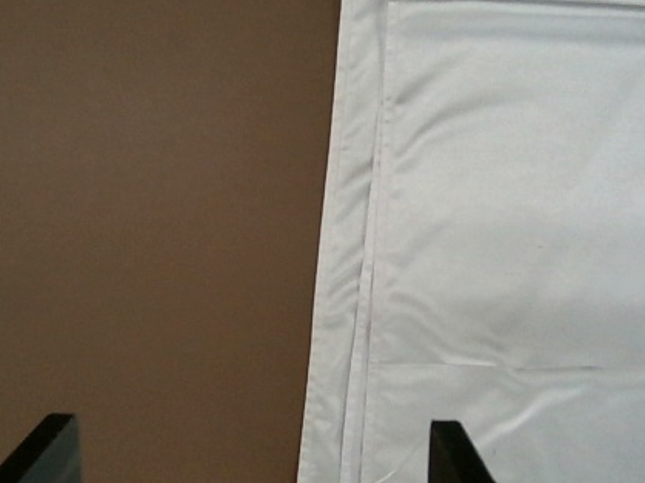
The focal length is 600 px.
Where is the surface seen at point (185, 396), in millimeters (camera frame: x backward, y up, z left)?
(-602, -156, 139)

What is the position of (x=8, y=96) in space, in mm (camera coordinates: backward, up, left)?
(-562, 142, 307)

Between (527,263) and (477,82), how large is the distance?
183 millimetres

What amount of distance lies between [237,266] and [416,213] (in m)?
0.183

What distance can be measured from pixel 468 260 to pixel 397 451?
0.676 feet

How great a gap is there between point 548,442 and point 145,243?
451 millimetres

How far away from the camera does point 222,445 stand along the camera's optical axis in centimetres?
61.0

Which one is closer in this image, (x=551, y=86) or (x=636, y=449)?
(x=551, y=86)

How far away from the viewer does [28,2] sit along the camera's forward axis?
552 millimetres

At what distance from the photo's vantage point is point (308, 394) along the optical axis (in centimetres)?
60.5

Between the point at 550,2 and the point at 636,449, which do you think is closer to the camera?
the point at 550,2

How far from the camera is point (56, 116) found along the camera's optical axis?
566 millimetres

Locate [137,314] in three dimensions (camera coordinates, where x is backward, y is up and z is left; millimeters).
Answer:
(-591, -73, 185)

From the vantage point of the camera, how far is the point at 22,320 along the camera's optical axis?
1.927ft

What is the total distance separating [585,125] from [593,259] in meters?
0.131

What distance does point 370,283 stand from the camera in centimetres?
59.3

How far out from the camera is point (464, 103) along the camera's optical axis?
0.576 metres

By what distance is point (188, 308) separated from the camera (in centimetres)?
59.2

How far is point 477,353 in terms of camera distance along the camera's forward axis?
1.984 feet

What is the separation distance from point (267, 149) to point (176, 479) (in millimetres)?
349
